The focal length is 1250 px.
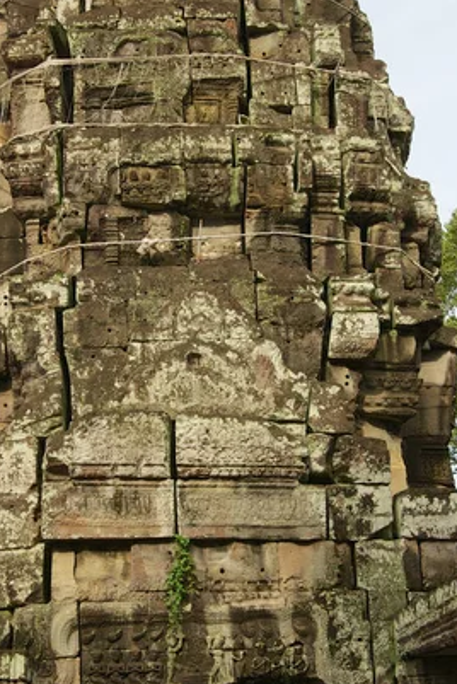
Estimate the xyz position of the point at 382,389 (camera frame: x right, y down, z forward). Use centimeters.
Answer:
(119, 37, 970)

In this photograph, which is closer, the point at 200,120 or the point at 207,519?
the point at 207,519

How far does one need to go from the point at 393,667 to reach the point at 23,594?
258cm

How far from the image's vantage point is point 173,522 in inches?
343

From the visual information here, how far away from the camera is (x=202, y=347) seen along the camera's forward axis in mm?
9293

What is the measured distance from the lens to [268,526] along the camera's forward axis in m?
8.84

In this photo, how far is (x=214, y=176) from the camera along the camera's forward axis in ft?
33.0

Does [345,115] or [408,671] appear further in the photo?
[345,115]

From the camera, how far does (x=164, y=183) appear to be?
9987mm

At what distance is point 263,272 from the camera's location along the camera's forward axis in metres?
9.71

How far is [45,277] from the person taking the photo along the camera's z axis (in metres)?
9.77

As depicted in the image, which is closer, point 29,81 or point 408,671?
point 408,671

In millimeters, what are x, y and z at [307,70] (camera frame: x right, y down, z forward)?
(700, -2394, 10993)

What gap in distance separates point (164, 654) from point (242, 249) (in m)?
3.37

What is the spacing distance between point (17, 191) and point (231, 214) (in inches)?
69.6

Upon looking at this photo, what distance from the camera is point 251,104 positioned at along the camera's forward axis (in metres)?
10.7

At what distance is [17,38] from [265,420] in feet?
14.7

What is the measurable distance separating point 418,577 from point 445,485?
167 cm

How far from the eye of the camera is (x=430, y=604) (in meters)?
7.99

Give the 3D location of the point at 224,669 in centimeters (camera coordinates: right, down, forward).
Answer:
(-3, 220, 848)

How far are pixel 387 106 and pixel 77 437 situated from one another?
4.55 meters
